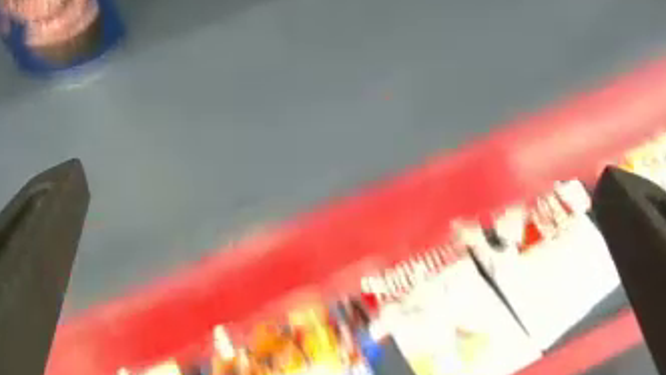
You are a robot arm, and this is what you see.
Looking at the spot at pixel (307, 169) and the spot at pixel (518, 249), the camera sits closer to the spot at pixel (307, 169).
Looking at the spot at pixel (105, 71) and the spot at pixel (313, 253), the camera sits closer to the spot at pixel (313, 253).
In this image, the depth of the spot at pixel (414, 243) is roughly 30.8 cm.
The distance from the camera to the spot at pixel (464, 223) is 31.4 cm.
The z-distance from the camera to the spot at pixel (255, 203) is 28.8 cm.
